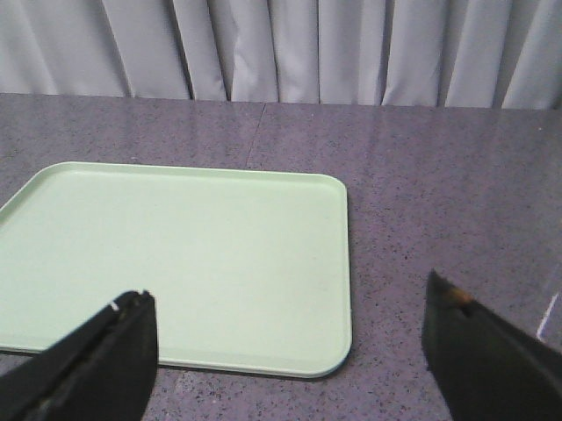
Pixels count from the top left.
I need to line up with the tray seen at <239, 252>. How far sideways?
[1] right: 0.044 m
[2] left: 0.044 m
2
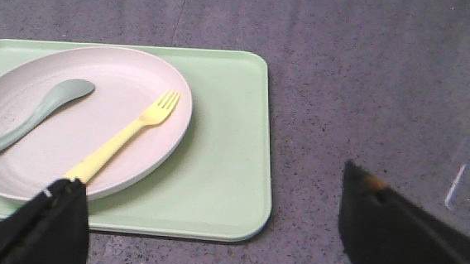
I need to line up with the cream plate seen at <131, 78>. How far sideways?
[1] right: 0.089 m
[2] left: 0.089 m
2
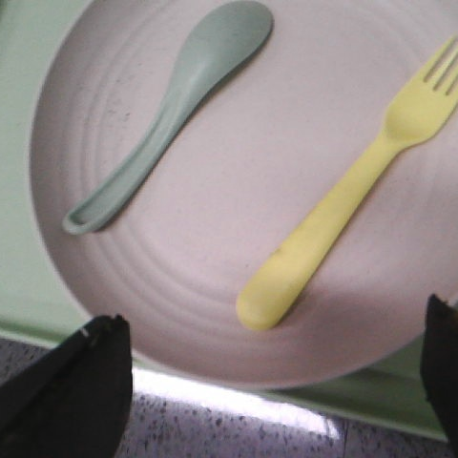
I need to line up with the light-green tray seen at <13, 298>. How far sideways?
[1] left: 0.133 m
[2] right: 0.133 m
1
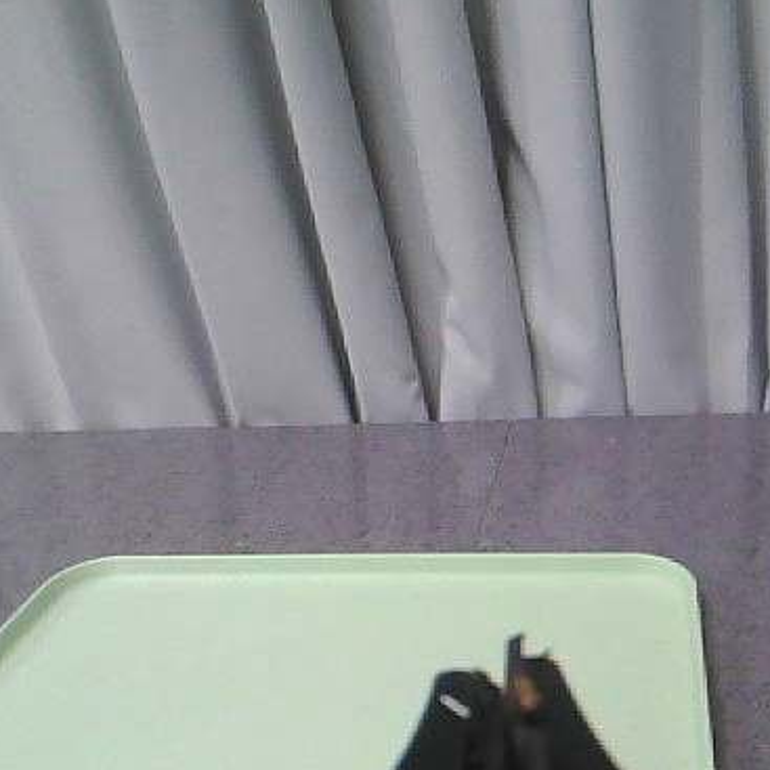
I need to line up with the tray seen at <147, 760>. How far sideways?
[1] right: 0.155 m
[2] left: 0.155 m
2
